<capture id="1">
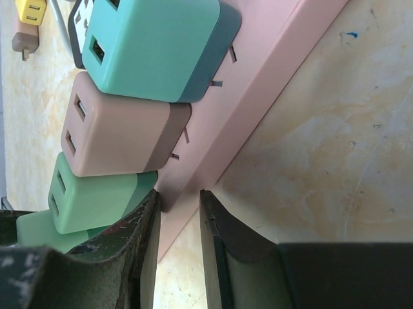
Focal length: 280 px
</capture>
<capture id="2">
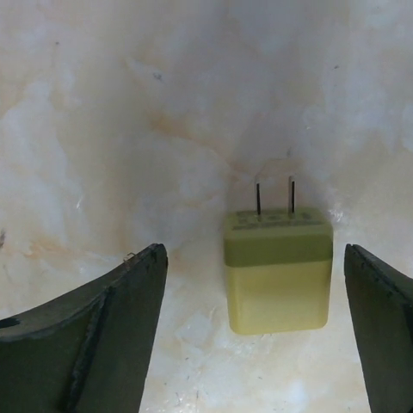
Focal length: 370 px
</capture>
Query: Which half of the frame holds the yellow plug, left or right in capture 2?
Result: right
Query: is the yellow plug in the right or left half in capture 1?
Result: left
